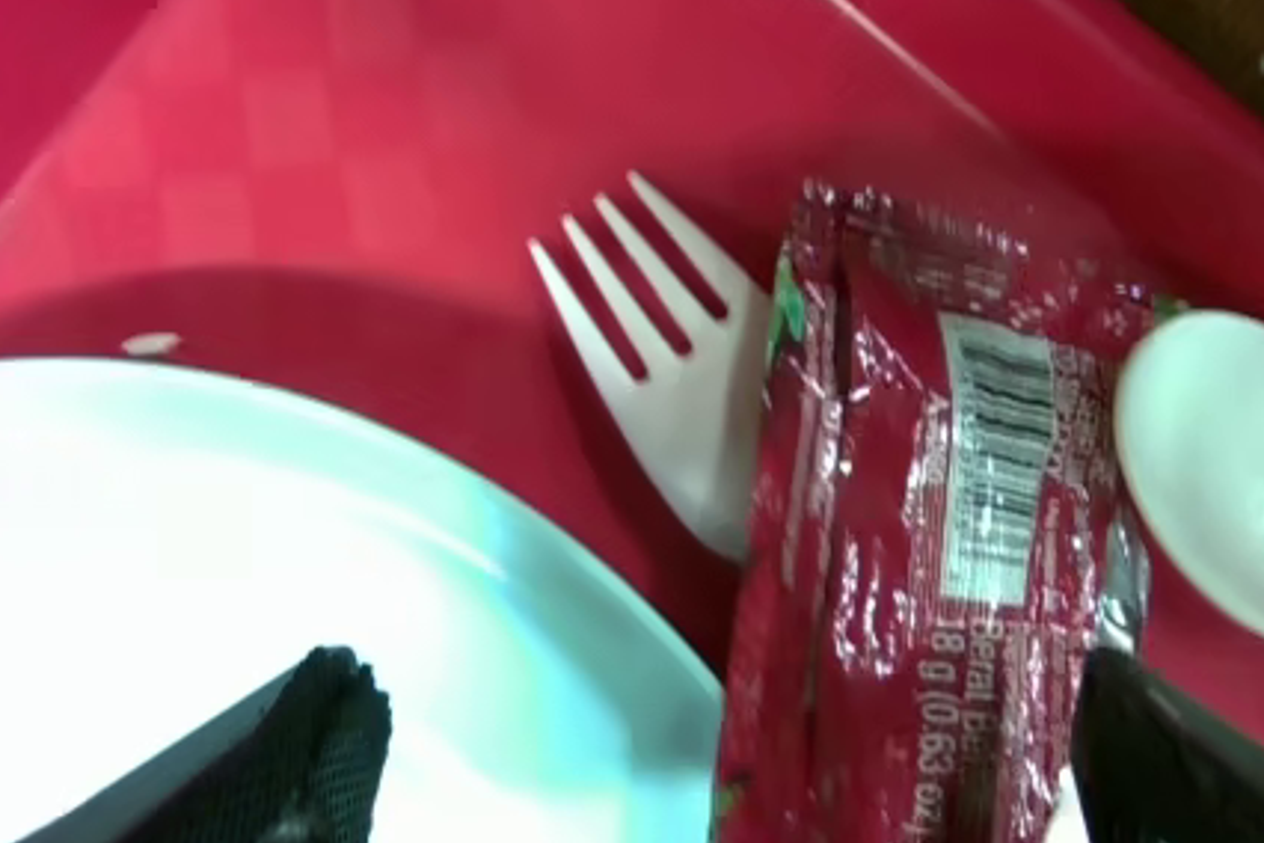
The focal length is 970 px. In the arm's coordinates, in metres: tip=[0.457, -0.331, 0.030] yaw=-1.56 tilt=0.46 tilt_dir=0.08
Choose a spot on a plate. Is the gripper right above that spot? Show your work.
Plate: at (84, 529)
Where the gripper would land: (719, 685)
Gap right in the picture ≈ -0.078 m
Gap up in the picture ≈ 0.013 m
Picture right, in the arm's axes = (cos(yaw), sin(yaw)) = (cos(-1.56), sin(-1.56)) = (0.011, -1.000)
Picture up, in the arm's axes = (-sin(yaw), cos(yaw)) = (1.000, 0.011)
Move = gap right × picture right + gap up × picture up = -0.078 × (0.011, -1.000) + 0.013 × (1.000, 0.011) = (0.012, 0.078) m
Target = tip + move = (0.457, -0.331) + (0.012, 0.078) = (0.469, -0.253) m
Distance to move = √(0.012² + 0.078²) = 0.079 m
Lined up (within 0.02 m)? 0.079 ≥ 0.02, so no
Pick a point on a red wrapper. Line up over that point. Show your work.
Red wrapper: at (942, 503)
Where the gripper would land: (719, 685)
Gap right in the picture ≈ 0.022 m
Gap up in the picture ≈ 0.019 m
Picture right, in the arm's axes = (cos(yaw), sin(yaw)) = (cos(-1.56), sin(-1.56)) = (0.011, -1.000)
Picture up, in the arm's axes = (-sin(yaw), cos(yaw)) = (1.000, 0.011)
Move = gap right × picture right + gap up × picture up = 0.022 × (0.011, -1.000) + 0.019 × (1.000, 0.011) = (0.019, -0.022) m
Target = tip + move = (0.457, -0.331) + (0.019, -0.022) = (0.476, -0.353) m
Distance to move = √(0.019² + (-0.022)²) = 0.029 m
Already lined up (within 0.02 m)? 0.029 ≥ 0.02, so no
